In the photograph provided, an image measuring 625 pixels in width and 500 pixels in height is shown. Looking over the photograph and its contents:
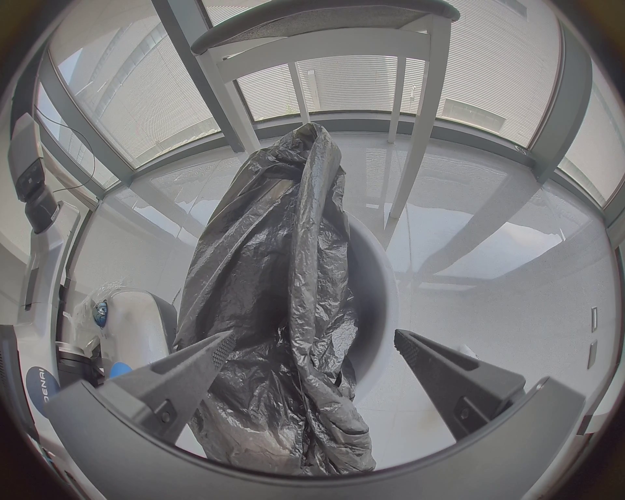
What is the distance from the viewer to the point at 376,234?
16.09 inches

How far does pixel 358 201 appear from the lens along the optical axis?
460 mm

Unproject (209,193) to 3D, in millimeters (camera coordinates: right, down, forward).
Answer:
(-427, -235, 614)

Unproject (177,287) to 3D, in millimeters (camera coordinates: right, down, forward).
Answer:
(-439, 121, 455)

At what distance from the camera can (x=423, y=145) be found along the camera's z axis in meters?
0.225

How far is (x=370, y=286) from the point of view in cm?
13.5

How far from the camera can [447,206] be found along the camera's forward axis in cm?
40.1

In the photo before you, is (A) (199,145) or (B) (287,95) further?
(A) (199,145)

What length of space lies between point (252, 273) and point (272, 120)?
828mm

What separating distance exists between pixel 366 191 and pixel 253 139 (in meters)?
0.333

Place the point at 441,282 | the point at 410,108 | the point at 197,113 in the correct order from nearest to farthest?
the point at 441,282, the point at 410,108, the point at 197,113

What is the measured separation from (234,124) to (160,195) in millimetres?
848

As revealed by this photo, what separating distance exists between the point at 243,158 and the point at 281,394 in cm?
82.2

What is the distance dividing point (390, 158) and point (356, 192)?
0.213m

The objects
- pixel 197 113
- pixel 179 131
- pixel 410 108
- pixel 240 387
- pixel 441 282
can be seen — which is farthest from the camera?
pixel 179 131

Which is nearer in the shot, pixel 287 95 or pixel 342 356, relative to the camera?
pixel 342 356

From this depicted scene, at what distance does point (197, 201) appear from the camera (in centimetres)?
61.2

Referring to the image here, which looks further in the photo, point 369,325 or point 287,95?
point 287,95

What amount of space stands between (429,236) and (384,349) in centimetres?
38.6

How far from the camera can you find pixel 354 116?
1.822 feet

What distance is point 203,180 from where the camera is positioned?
0.673 meters

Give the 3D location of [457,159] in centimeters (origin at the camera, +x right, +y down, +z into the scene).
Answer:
(55.2, -34.3, 46.4)

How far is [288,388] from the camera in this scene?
0.116m
